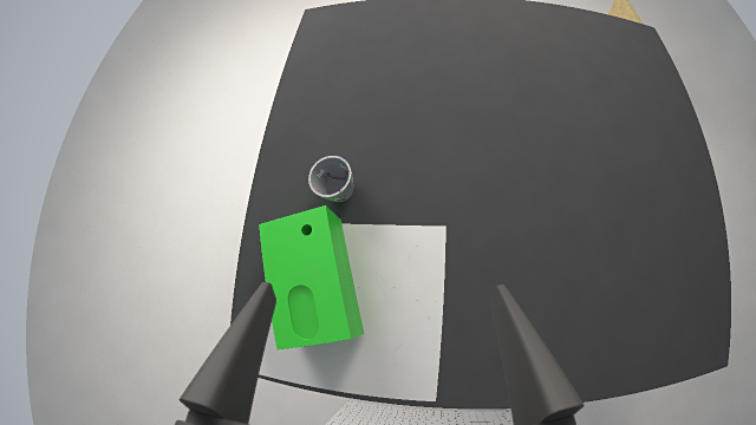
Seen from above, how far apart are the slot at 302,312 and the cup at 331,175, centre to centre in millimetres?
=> 194 mm
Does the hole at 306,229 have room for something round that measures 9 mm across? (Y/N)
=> Y
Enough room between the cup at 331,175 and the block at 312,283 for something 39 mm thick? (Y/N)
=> N
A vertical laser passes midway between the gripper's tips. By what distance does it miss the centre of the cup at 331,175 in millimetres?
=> 214 mm
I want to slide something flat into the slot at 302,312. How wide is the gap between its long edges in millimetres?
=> 37 mm
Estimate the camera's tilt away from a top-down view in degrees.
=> 20 deg
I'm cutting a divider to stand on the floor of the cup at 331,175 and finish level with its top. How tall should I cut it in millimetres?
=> 48 mm
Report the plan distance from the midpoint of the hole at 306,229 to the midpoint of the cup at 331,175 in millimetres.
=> 87 mm
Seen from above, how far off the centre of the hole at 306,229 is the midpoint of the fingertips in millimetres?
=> 170 mm
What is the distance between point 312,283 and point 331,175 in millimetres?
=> 186 mm
